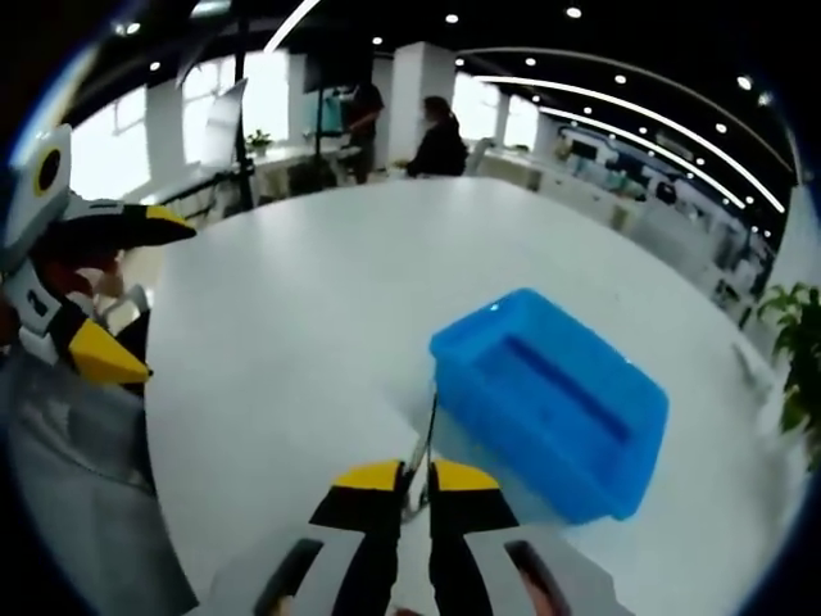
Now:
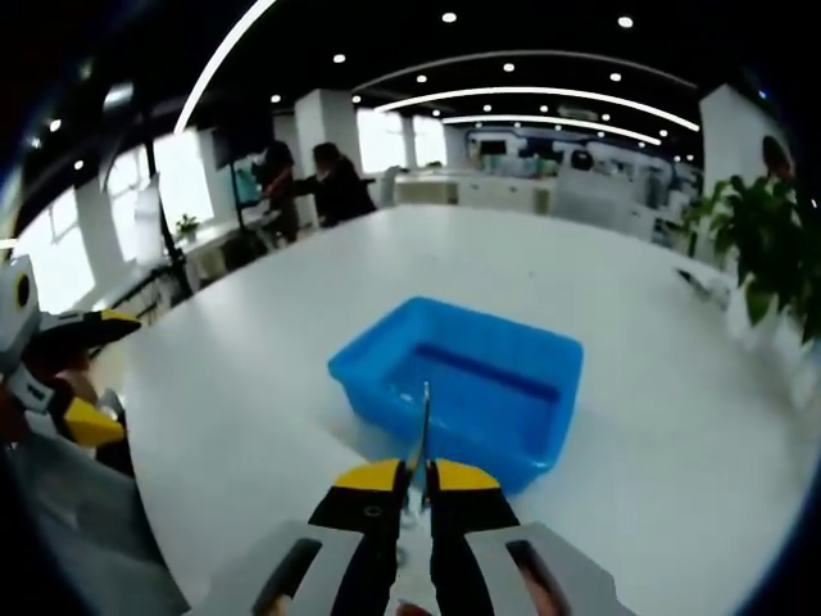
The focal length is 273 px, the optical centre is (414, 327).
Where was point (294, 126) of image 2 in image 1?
[391, 72]
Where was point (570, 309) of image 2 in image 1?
[645, 348]
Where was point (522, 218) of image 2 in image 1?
[609, 235]
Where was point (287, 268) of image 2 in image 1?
[366, 207]
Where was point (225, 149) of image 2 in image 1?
[316, 75]
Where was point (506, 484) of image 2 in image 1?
[568, 514]
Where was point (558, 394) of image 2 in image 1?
[632, 436]
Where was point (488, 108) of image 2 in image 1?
[588, 111]
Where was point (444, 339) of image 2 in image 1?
[541, 341]
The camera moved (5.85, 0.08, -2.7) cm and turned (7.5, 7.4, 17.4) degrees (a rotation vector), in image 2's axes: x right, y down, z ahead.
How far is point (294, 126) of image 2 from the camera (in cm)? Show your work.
In image 1: (391, 72)
Lens distortion: too large to triangulate
Estimated depth ~ 317.9 cm
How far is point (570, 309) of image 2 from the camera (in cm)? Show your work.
In image 1: (645, 348)
Lens distortion: too large to triangulate
Estimated depth ~ 33.0 cm
